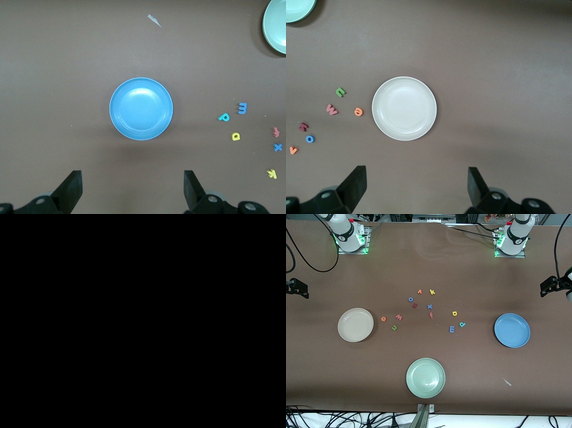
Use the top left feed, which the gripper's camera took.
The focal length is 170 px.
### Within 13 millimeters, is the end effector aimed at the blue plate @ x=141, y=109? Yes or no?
No

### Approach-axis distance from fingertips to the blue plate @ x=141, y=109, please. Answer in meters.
0.396

